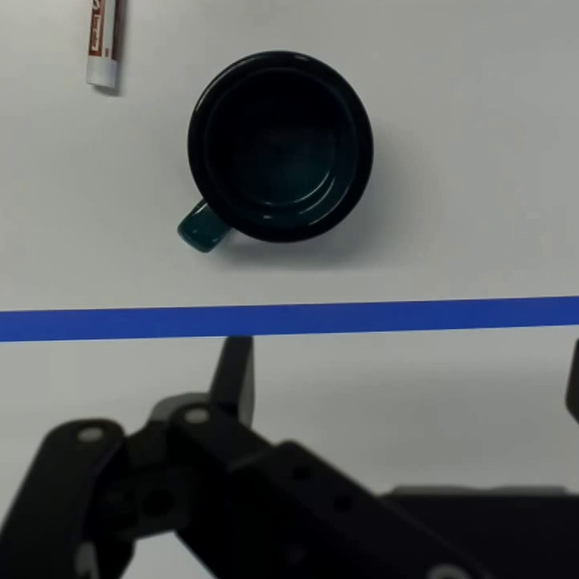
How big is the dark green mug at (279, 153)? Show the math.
True size ≈ 10.2 cm
Edges: (270, 240), (290, 53)
Size in the image = √((290 − 270)² + (240 − 53)²) = 188 px
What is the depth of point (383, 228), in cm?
43.3
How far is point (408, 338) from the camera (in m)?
0.457
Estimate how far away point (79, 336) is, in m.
0.438
